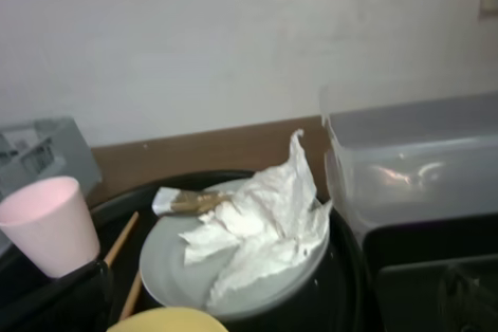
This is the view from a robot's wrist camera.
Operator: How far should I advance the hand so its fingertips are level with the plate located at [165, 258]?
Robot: 0.202 meters.
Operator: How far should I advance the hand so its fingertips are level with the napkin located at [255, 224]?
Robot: 0.208 meters.
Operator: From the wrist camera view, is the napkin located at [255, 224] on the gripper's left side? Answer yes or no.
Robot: Yes.
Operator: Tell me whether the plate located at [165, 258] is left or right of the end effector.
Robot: Left.
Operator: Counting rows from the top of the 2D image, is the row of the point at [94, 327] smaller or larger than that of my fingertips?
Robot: Larger.
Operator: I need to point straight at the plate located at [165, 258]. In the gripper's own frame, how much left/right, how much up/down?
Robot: Left 0.112 meters, down 0.171 meters.
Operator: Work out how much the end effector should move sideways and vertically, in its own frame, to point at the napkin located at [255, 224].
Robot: Left 0.020 meters, down 0.132 meters.
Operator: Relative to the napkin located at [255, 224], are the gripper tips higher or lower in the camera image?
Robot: Lower.
